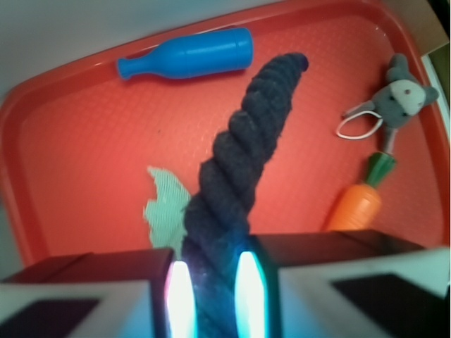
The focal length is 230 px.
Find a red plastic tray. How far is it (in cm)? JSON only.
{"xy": [85, 132], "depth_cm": 19.6}
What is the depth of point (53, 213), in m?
0.20
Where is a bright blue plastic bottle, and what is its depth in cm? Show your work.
Position in the image: (221, 51)
Edges: (118, 68), (252, 46)
Size in the image = √((252 - 118)² + (68 - 46)²) = 136 px
True size ≈ 10.8 cm
Depth = focal length · true size / size in the image = 230 · 10.8 / 136 = 18.3 cm
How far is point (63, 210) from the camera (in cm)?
19.6
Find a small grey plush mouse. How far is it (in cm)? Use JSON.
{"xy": [403, 98], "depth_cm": 18.0}
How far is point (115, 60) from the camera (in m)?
0.19
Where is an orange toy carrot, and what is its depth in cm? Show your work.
Position in the image: (359, 205)
Edges: (350, 187), (381, 205)
Size in the image = √((381 - 350)² + (205 - 187)²) = 36 px
True size ≈ 3.0 cm
Depth = focal length · true size / size in the image = 230 · 3.0 / 36 = 19.2 cm
